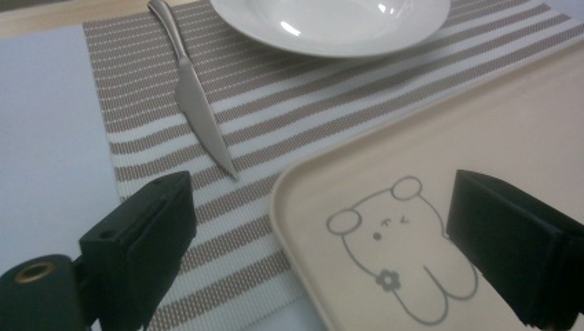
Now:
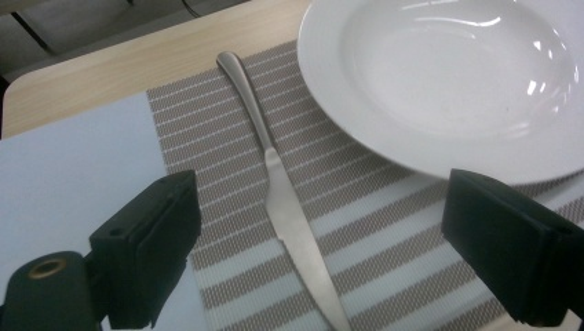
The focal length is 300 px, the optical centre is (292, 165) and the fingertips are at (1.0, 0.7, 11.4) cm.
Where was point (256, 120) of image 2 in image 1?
[176, 41]
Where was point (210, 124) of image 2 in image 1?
[136, 46]
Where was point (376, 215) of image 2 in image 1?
[265, 99]
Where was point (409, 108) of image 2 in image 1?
[302, 34]
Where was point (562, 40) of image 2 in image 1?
out of view
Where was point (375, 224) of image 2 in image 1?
[263, 104]
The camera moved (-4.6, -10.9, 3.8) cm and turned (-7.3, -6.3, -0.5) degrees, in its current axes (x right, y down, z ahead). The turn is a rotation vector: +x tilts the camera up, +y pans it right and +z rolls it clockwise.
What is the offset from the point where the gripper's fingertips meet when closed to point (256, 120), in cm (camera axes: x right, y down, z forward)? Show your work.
In image 1: (176, 41)
Lens distortion: small
Corrected for the turn = (176, 41) rotated by (7.3, 6.3, 0.5) degrees = (208, -2)
Disparity in y = -2 - 120 = -122 px
Pixels from centre = -2 - 165 = -167 px
Depth = (focal length * move down - pixels from centre * move ahead) / disparity = (300 * (-10.9) - (-167) * 3.8) / (-122) = (-3270 - (-634.6)) / (-122) = -2635.4 / (-122) = 21.6 cm
Right of the camera = (x - centre x) * depth / focal length = (256 - 292) * 21.6 / 300 = -2.6 cm
Down from the camera = (y - centre y) * depth / focal length = (120 - 165) * 21.6 / 300 = -3.2 cm
From the fingertips = (right, down, depth) - fingertips = (-2.6, -3.2, 21.6) - (1.0, 0.7, 11.4) = (-3.6, -3.9, 10.2) cm
Between the fingers? no
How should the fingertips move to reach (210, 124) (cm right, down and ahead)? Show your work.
In image 1: (136, 46)
Lens distortion: small
Corrected for the turn = (136, 46) rotated by (7.3, 6.3, 0.5) degrees = (169, 5)
Disparity in y = 5 - 124 = -119 px
Pixels from centre = 5 - 165 = -160 px
Depth = (focal length * move down - pixels from centre * move ahead) / disparity = (300 * (-10.9) - (-160) * 3.8) / (-119) = (-3270 - (-608)) / (-119) = -2662 / (-119) = 22.4 cm
Right of the camera = (x - centre x) * depth / focal length = (210 - 292) * 22.4 / 300 = -6.1 cm
Down from the camera = (y - centre y) * depth / focal length = (124 - 165) * 22.4 / 300 = -3.1 cm
From the fingertips = (right, down, depth) - fingertips = (-6.1, -3.1, 22.4) - (1.0, 0.7, 11.4) = (-7.1, -3.8, 11.0) cm
Between the fingers? no
